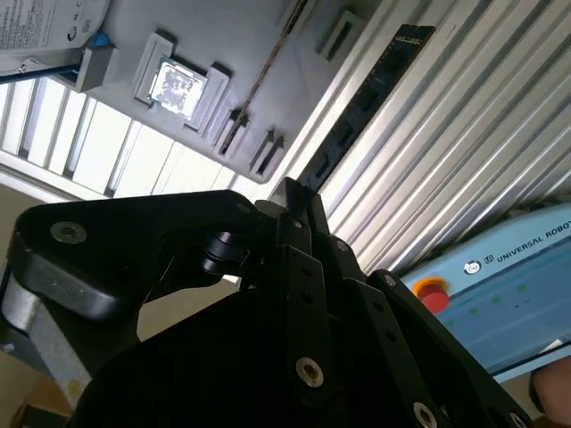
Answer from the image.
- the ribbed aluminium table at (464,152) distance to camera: 12.8 inches
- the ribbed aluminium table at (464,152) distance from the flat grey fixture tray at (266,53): 7.9 inches
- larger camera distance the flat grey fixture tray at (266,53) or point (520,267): point (520,267)
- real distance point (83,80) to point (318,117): 7.1 inches
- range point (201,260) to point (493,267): 13.5 inches
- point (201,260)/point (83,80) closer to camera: point (201,260)
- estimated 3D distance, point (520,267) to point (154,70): 15.2 inches
